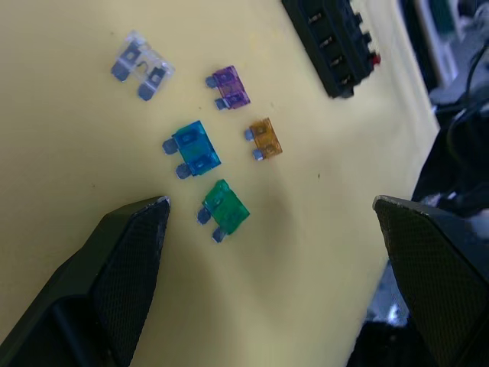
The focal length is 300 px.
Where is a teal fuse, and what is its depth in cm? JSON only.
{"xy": [195, 149], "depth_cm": 10.8}
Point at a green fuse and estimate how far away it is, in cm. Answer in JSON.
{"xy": [225, 209], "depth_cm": 11.2}
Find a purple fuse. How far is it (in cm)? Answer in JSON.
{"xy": [228, 86], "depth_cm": 13.0}
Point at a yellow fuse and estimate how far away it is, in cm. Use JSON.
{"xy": [265, 138], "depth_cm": 14.0}
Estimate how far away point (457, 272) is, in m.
0.06
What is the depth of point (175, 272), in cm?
9.5
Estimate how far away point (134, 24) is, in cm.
10.3
